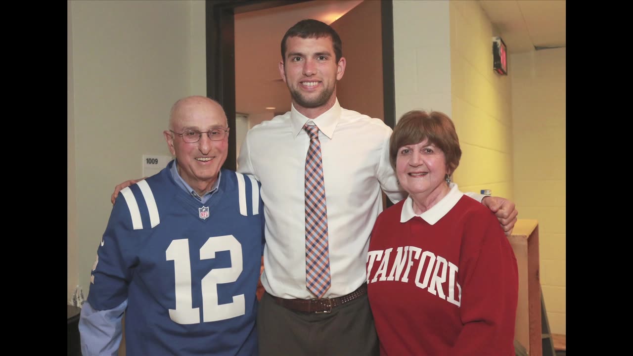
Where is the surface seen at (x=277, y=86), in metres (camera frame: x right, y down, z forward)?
(-0.73, -1.70, 8.46)

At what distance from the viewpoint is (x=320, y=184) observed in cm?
176

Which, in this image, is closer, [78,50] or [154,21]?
[78,50]

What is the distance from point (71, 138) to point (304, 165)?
1.17 m

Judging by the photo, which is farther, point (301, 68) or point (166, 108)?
point (166, 108)

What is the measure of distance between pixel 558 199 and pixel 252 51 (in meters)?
3.94

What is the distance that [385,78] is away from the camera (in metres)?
2.51

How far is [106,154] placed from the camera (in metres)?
2.34

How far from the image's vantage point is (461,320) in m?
1.40

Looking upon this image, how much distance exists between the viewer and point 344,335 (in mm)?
1706

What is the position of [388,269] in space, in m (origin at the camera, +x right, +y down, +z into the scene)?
(0.25, 0.32, 1.58)

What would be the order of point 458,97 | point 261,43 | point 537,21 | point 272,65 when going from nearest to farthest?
point 458,97 → point 537,21 → point 261,43 → point 272,65

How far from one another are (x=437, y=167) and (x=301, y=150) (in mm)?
558

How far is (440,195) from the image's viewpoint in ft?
5.20

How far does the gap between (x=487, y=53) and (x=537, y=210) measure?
2158mm

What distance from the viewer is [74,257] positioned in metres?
2.20

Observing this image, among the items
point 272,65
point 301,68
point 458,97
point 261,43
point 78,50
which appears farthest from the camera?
point 272,65

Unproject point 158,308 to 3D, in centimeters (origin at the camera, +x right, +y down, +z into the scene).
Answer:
(-57, 47, 162)

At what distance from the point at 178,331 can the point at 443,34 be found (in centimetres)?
193

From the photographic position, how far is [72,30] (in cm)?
215

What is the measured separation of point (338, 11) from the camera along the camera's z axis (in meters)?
4.05

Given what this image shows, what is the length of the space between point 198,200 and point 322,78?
69 centimetres

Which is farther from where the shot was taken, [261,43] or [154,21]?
[261,43]
